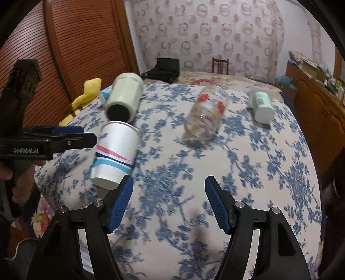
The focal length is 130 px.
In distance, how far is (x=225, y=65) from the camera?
1.61 m

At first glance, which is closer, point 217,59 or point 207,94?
point 207,94

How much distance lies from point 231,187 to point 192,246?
0.306 ft

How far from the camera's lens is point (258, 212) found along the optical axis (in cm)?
6.5

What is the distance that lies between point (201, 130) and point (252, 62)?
6.596 feet

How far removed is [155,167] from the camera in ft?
0.66

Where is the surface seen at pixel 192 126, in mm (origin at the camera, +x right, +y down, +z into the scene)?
(38, -26, 213)

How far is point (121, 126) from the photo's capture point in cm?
18.0

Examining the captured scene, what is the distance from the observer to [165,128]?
0.26 m

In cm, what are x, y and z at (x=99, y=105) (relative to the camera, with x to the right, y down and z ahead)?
(-23.8, -12.7, 40.1)

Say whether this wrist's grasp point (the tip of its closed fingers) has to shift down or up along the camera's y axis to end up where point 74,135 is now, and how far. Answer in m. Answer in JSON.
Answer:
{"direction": "up", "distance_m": 0.045}

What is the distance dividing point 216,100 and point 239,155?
100 mm

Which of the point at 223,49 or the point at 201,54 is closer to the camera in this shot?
the point at 223,49

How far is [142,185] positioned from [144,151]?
0.218ft

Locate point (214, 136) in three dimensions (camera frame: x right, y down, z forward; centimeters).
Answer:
(8.3, -1.2, 23.0)

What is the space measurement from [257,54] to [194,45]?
96.2 centimetres

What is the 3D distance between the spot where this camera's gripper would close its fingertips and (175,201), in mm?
50

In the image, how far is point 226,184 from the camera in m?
0.16

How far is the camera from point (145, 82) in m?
1.10

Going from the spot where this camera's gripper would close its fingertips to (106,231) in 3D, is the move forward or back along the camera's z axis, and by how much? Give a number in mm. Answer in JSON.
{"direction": "back", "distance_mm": 70}

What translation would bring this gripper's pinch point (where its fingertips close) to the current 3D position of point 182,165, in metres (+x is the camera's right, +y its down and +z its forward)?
(0.019, -0.003, 0.068)

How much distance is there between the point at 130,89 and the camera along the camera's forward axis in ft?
0.91

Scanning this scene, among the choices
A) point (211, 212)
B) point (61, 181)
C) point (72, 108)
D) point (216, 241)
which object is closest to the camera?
point (216, 241)

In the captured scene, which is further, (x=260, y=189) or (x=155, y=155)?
(x=155, y=155)

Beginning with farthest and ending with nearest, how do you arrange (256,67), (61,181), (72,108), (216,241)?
(256,67), (72,108), (61,181), (216,241)

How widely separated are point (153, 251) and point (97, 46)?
126.0 cm

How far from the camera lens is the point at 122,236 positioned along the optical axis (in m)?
0.13
